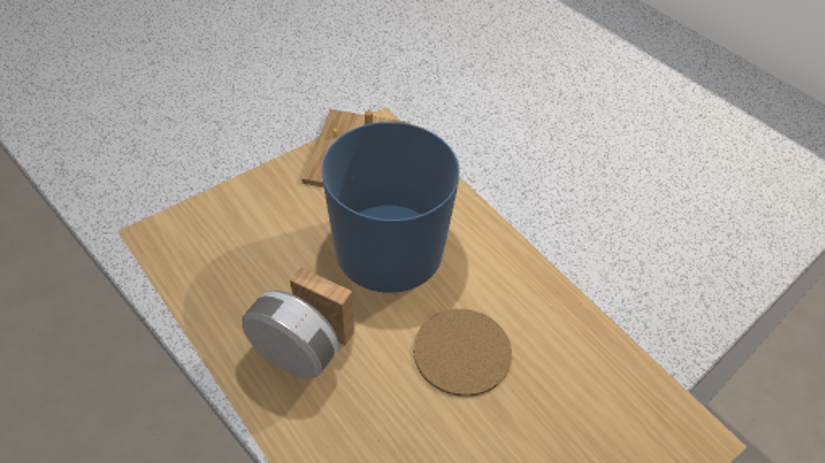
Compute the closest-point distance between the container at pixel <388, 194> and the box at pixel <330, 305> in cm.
5
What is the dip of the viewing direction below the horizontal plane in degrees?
50
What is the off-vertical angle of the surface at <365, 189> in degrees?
3
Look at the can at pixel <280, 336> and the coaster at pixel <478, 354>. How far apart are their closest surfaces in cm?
8
